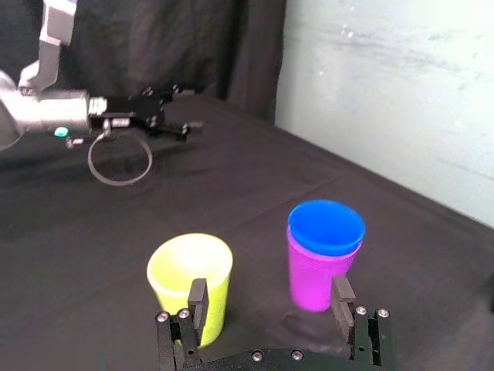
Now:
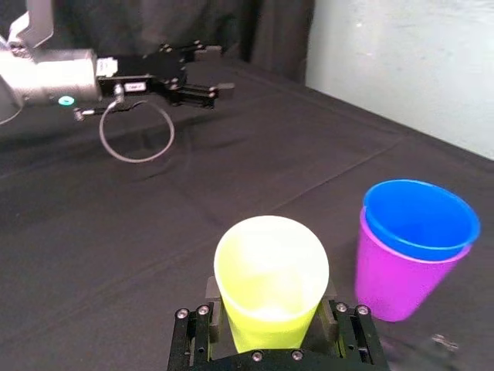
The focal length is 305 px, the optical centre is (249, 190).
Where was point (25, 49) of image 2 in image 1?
[31, 91]
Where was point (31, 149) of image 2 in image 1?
[21, 171]
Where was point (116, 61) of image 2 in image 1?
[105, 101]
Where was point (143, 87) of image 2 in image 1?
[127, 123]
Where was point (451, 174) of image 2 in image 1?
[380, 201]
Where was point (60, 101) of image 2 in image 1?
[56, 133]
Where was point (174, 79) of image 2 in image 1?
[154, 118]
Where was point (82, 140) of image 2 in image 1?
[69, 164]
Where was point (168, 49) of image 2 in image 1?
[150, 92]
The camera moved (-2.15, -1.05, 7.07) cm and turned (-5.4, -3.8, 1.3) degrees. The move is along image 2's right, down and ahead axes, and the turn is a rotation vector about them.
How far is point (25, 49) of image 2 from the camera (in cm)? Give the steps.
Same point in image 1: (31, 91)
Lens distortion: small
Without the rotation = (31, 91) rotated by (5.4, 3.8, -1.3) degrees = (51, 68)
Parallax in x = 51 - 25 = 26 px
Pixels from centre = 51 - 249 = -198 px
Depth = (focal length * move right - pixels from centre * move ahead) / parallax = (305 * (-2.15) - (-198) * 7.07) / 26 = (-655.75 - (-1399.86)) / 26 = 744.11 / 26 = 28.6 cm
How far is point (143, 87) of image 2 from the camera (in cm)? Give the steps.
Same point in image 1: (127, 123)
Lens distortion: small
Without the rotation = (127, 123) rotated by (5.4, 3.8, -1.3) degrees = (145, 97)
Parallax in y = 97 - 87 = 10 px
Pixels from centre = 97 - 190 = -93 px
Depth = (focal length * move down - pixels from centre * move ahead) / parallax = (305 * (-1.05) - (-93) * 7.07) / 10 = (-320.25 - (-657.51)) / 10 = 337.26 / 10 = 33.7 cm
